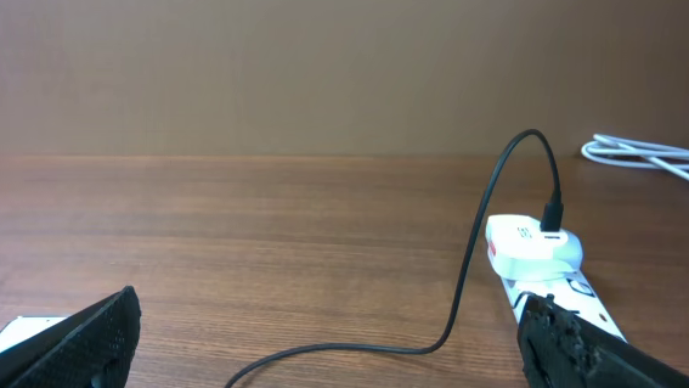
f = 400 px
Q1. How far do I need to slide sideways to line up with the phone located at (24, 326)? Use inches. Just the number. Count right as positive.
A1. -10.4

Q2. Determine the vertical component, in the gripper camera image, of the phone located at (24, 326)'s offset from the gripper's pointing line. Use inches. Just the number. Count up as positive.
A2. -7.6

Q3. How far should the end effector advance along its axis to be level with the phone located at (24, 326)? Use inches. Just the number.
A3. 6.9

